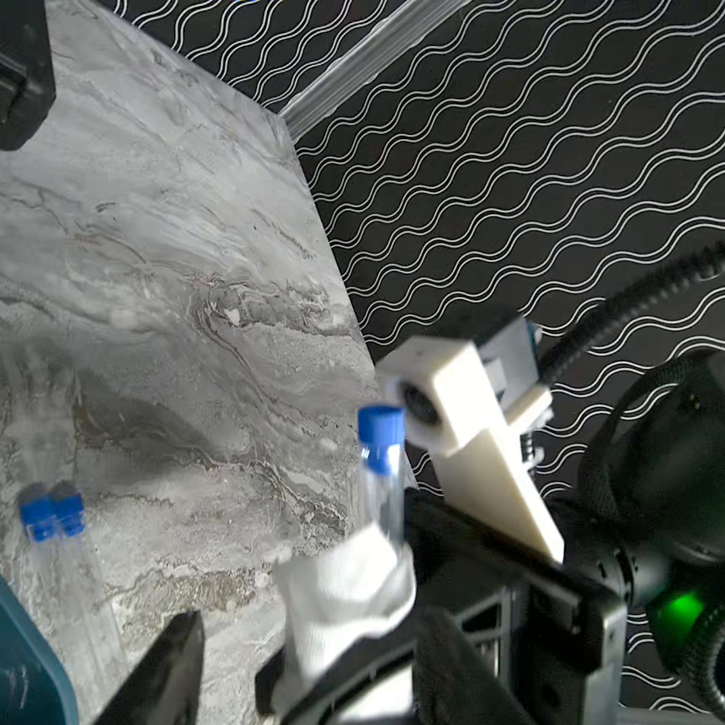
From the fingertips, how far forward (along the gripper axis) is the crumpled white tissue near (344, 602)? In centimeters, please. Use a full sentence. Along the gripper's pointing direction, the crumpled white tissue near (344, 602) lies ahead of the fingertips by 3.6 centimeters.
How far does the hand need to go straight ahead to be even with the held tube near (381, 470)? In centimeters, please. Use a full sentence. The axial distance from the jaws to the held tube near (381, 470) is 6.3 centimeters.
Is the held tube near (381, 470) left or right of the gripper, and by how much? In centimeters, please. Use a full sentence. Seen from the wrist camera, the held tube near (381, 470) is offset from the fingertips by 2.3 centimeters right.
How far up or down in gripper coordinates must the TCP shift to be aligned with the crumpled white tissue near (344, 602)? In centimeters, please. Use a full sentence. The gripper's vertical error to the crumpled white tissue near (344, 602), expressed in its own frame, is 3.3 centimeters down.
